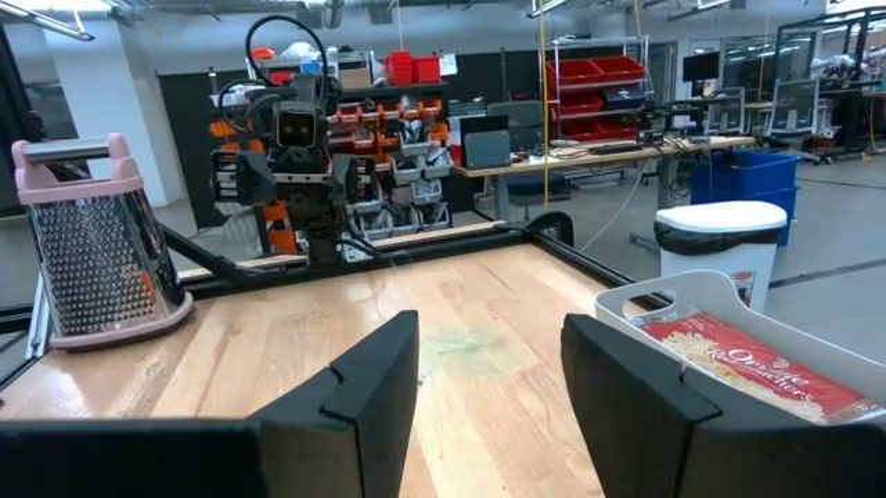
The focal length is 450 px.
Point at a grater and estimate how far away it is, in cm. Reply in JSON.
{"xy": [118, 299], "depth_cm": 55.6}
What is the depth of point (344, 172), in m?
0.53
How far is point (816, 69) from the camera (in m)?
4.59
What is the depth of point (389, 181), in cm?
229.9
